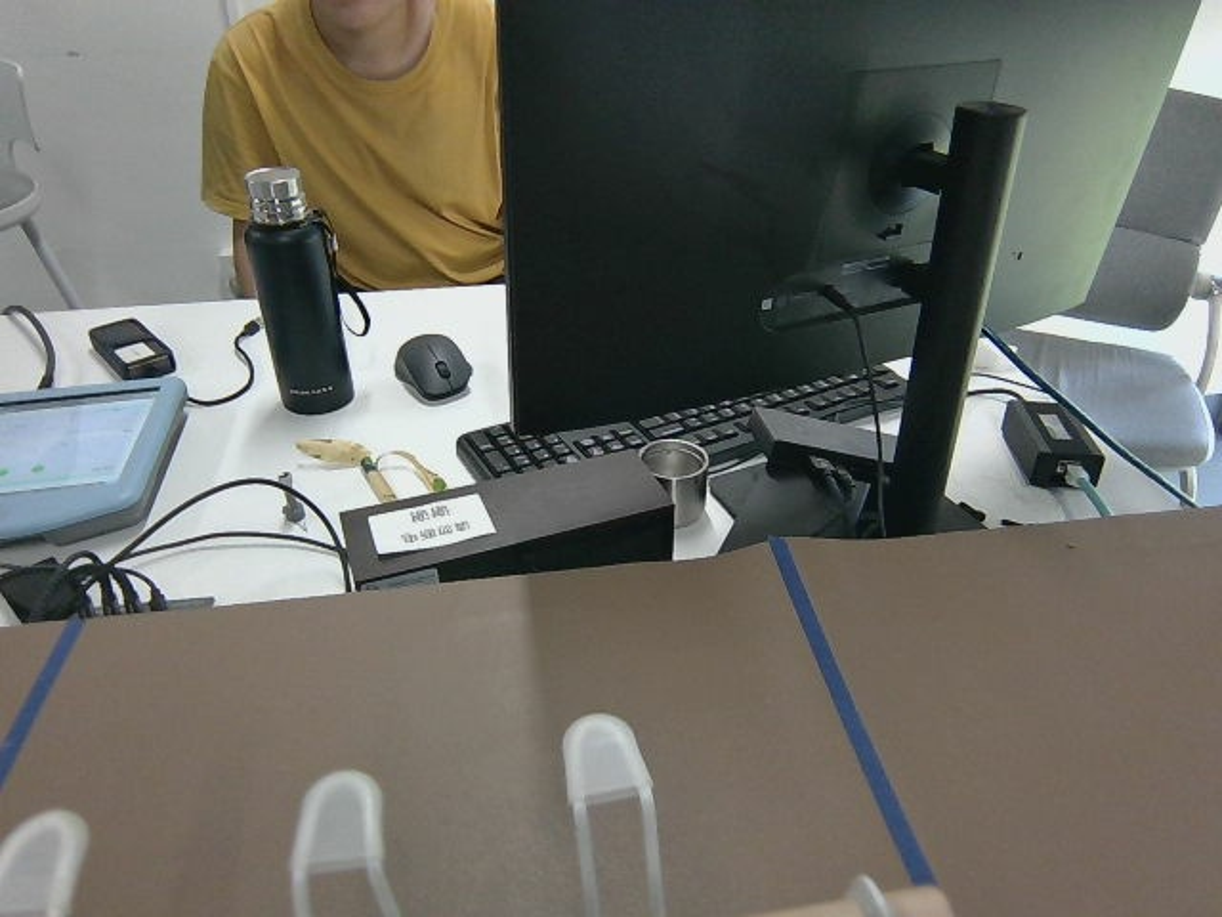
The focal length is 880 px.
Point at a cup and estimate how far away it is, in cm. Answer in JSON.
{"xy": [676, 463], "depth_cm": 72.2}
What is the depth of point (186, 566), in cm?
68.1
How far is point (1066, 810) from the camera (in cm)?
38.5
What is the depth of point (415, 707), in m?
0.43
